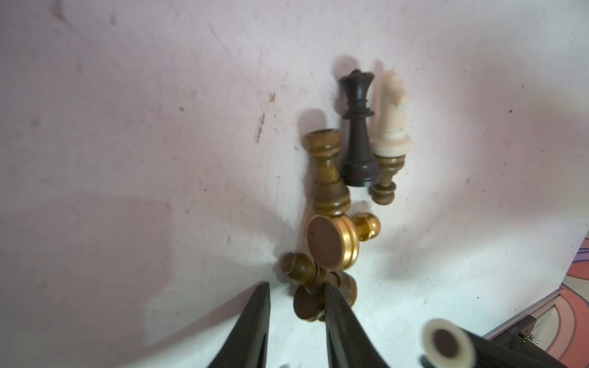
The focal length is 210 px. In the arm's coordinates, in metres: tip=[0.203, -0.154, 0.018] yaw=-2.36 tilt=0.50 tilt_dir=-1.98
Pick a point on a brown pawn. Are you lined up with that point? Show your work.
Brown pawn: pixel (306, 305)
Going straight down, the gripper lands at: (287, 284)
Error right in the picture ≈ 0.005 m
Error up in the picture ≈ -0.006 m
Picture right, in the arm's axes = (cos(yaw), sin(yaw)) = (cos(-2.36), sin(-2.36)) = (-0.710, -0.704)
Picture up, in the arm's axes = (-sin(yaw), cos(yaw)) = (0.704, -0.710)
Move = error right × picture right + error up × picture up = 0.005 × (-0.710, -0.704) + (-0.006) × (0.704, -0.710) = (-0.008, 0.001) m
Goal = tip + move = (0.203, -0.154) + (-0.008, 0.001) = (0.195, -0.153) m
Length of the move = √((-0.008)² + 0.001²) = 0.008 m
Lined up (within 0.02 m)? 0.008 < 0.02, so yes
